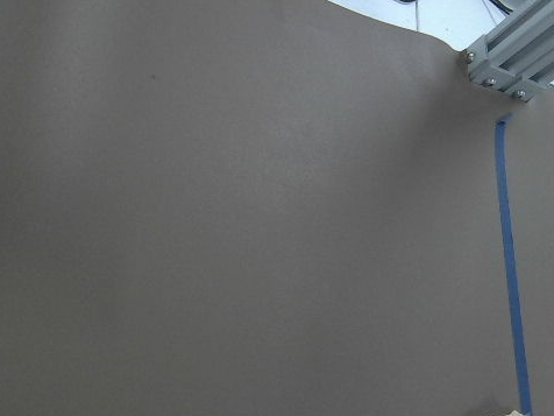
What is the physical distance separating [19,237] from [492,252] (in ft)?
1.036

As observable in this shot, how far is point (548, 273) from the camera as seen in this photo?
1.360 feet

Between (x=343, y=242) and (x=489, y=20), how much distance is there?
1.572 ft

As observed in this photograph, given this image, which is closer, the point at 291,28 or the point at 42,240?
the point at 42,240

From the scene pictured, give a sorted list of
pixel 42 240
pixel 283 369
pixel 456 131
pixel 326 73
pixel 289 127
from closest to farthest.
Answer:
pixel 42 240 < pixel 283 369 < pixel 289 127 < pixel 326 73 < pixel 456 131

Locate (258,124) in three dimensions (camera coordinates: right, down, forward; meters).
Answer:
(-0.012, -0.055, 0.354)

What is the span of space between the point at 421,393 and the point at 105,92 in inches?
10.30

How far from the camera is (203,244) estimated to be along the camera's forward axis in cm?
30.8

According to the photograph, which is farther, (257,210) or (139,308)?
(257,210)

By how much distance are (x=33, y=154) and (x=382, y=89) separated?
0.252 metres

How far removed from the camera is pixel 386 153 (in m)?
0.391

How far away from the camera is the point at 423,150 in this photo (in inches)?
16.02

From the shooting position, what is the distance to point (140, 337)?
275 millimetres

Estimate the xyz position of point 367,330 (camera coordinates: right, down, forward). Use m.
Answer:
(0.055, 0.075, 0.331)

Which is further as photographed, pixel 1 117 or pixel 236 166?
pixel 236 166

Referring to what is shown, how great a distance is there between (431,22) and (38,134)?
496 millimetres

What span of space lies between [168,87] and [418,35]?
226 mm

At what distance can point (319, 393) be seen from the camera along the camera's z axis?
30.3cm

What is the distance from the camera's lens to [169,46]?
348 millimetres

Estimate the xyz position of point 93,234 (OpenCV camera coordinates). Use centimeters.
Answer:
(-9.7, 1.4, 28.5)

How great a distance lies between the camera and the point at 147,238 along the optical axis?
0.296 meters

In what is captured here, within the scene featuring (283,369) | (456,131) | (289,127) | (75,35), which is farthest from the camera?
(456,131)

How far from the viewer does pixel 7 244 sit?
0.870ft
